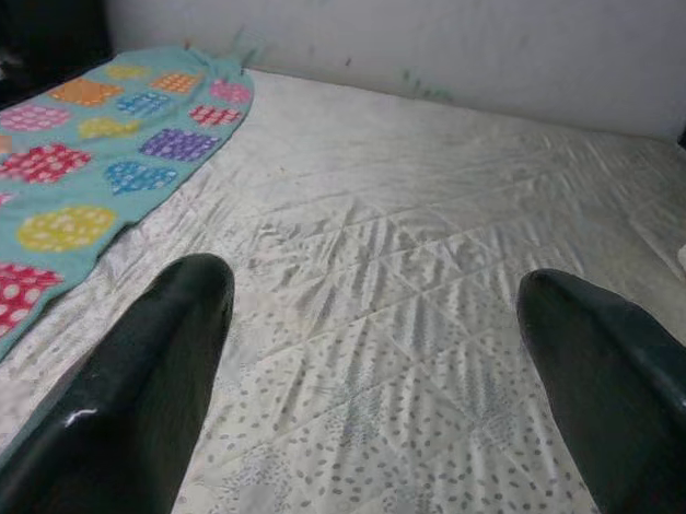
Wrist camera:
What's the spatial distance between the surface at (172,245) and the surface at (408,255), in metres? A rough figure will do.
0.36 metres

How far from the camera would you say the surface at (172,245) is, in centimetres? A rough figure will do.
67 centimetres

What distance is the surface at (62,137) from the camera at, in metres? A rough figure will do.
0.90 metres

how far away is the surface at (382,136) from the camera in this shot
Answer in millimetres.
1096 millimetres

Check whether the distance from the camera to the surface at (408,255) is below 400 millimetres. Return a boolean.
False

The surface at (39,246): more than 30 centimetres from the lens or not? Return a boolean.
True

